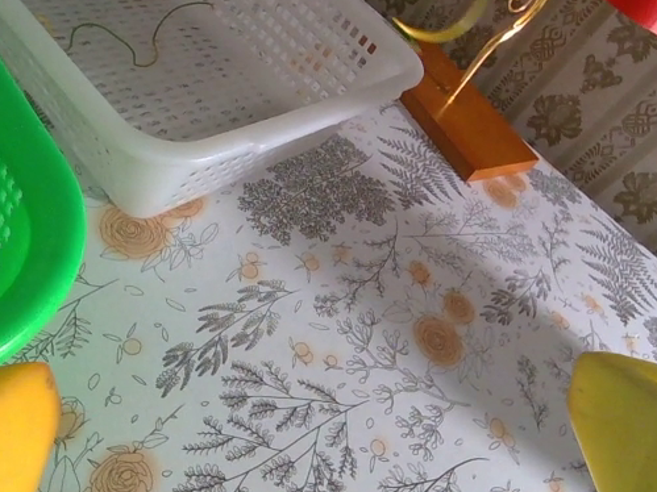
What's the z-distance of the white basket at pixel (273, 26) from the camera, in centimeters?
around 45.9cm

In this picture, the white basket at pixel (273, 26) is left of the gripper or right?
left

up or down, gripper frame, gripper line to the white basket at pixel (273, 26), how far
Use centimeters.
up 0.9cm

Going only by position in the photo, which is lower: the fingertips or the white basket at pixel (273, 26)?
the fingertips

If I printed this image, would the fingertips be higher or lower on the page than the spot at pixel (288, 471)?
higher

